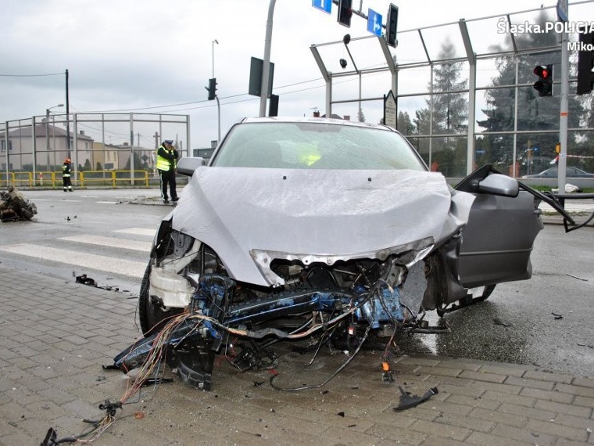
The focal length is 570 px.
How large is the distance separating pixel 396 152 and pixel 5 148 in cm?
3893

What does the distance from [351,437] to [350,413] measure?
0.29 meters

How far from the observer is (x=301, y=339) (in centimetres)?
434

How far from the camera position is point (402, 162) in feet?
16.2

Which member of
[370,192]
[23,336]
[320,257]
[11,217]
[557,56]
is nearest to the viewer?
[320,257]

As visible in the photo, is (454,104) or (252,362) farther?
(454,104)

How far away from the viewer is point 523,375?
366 centimetres

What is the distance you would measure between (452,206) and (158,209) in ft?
43.1

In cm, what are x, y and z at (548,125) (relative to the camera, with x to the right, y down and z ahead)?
(945, -366, 2135)

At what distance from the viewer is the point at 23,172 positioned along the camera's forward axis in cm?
3704

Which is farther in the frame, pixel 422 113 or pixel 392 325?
pixel 422 113

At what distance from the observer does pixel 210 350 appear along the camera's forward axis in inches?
137

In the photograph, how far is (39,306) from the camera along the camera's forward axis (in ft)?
17.9

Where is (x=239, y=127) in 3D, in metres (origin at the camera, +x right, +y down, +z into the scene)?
(-0.55, -0.91, 5.45)

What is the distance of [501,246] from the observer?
4273 millimetres

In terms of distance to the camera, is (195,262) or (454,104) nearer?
(195,262)

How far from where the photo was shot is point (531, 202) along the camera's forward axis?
14.8 ft

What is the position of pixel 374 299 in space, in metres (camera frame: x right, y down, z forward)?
(0.46, 0.45, 3.38)

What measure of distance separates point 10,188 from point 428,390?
12750 millimetres

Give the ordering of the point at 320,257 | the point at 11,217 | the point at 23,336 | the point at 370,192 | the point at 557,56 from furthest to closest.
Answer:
the point at 557,56, the point at 11,217, the point at 23,336, the point at 370,192, the point at 320,257

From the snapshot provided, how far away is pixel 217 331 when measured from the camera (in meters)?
3.32

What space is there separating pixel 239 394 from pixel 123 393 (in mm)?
711

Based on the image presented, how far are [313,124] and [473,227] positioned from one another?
201cm
